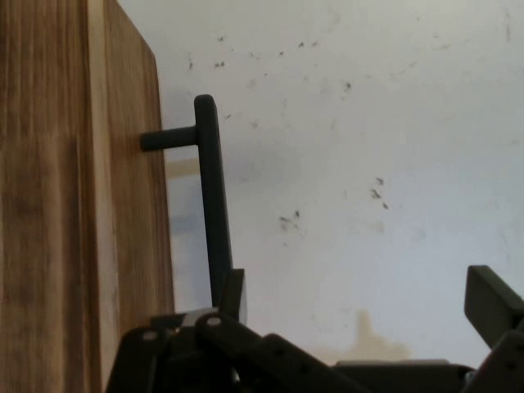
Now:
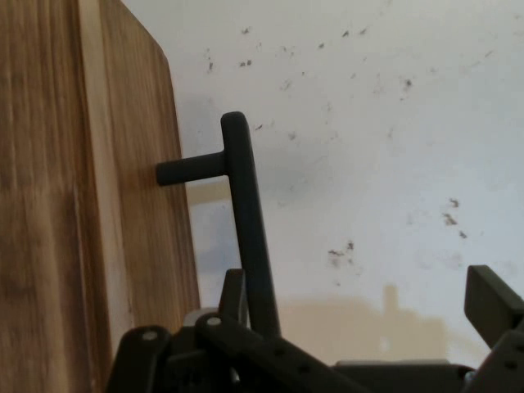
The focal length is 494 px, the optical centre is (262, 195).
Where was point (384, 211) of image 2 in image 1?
[325, 187]
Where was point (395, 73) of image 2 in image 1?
[339, 77]
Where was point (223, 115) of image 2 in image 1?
[196, 97]
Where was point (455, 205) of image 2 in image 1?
[380, 183]
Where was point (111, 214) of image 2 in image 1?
[104, 159]
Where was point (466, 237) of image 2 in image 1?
[388, 208]
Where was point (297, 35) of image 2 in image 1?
[263, 44]
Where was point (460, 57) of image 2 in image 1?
[390, 67]
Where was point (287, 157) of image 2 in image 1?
[250, 141]
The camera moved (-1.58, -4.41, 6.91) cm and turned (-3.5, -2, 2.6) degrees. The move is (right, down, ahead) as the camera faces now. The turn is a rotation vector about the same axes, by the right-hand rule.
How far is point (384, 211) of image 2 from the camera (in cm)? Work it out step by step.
Match in image 1: (325, 187)
Lens distortion: small
With the camera's turn undone = (325, 187) rotated by (3.5, 2, -2.6) degrees = (342, 153)
Parallax in y = 153 − 211 = -58 px
Pixels from centre = 153 − 195 = -42 px
Depth = (focal length × move down − pixels from centre × move ahead) ÷ parallax = (494 × (-4.41) − (-42) × 6.91) ÷ (-58) = (-2178.54 − (-290.22)) ÷ (-58) = -1888.32 ÷ (-58) = 32.6 cm
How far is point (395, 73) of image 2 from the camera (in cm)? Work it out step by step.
Match in image 1: (339, 77)
Lens distortion: small
With the camera's turn undone = (339, 77) rotated by (3.5, 2, -2.6) degrees = (352, 40)
Parallax in x = 352 − 395 = -43 px
Pixels from centre = 352 − 262 = 90 px
Depth = (focal length × move right − pixels from centre × move ahead) ÷ parallax = (494 × (-1.58) − 90 × 6.91) ÷ (-43) = (-780.52 − 621.9) ÷ (-43) = -1402.42 ÷ (-43) = 32.6 cm
